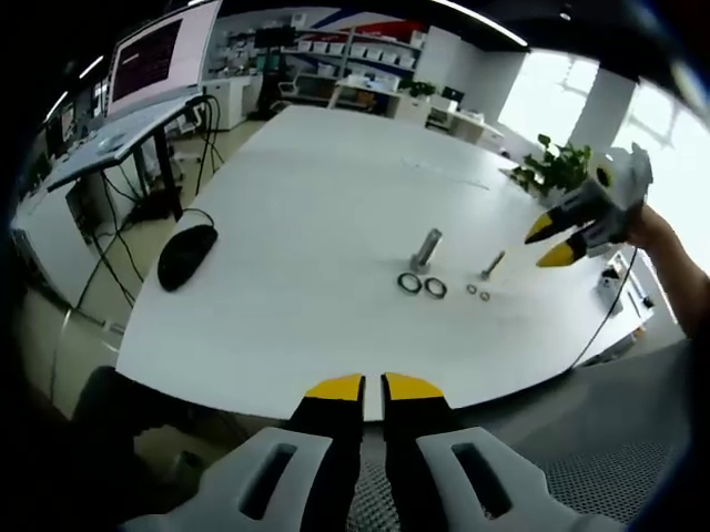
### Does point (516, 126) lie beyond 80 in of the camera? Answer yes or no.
yes

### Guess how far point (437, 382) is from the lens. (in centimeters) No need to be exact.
Its depth is about 23 cm.

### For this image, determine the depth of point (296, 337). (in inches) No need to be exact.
About 9 in from the camera.

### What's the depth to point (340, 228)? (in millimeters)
Maybe 358 mm.

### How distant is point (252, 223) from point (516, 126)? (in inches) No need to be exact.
I get 182 in.

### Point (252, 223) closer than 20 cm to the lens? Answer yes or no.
no

